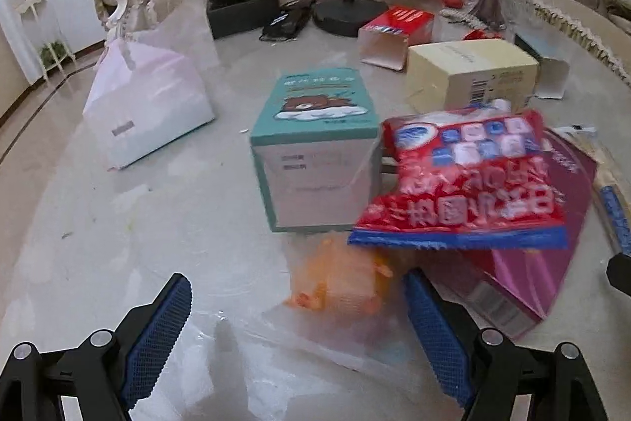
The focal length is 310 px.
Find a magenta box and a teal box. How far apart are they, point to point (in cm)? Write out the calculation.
Magenta box: at (513, 287), depth ≈ 8.6 cm
Teal box: at (316, 150), depth ≈ 10.3 cm
Difference in the image plane ≈ 8.6 cm
Depth difference = 10.3 − 8.6 = 1.7 cm
Distance = √(difference in the image plane² + depth difference²) = √(8.6² + 1.7²) = 8.8 cm
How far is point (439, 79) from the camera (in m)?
0.162
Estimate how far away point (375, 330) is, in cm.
11.4
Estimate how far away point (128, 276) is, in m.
0.145
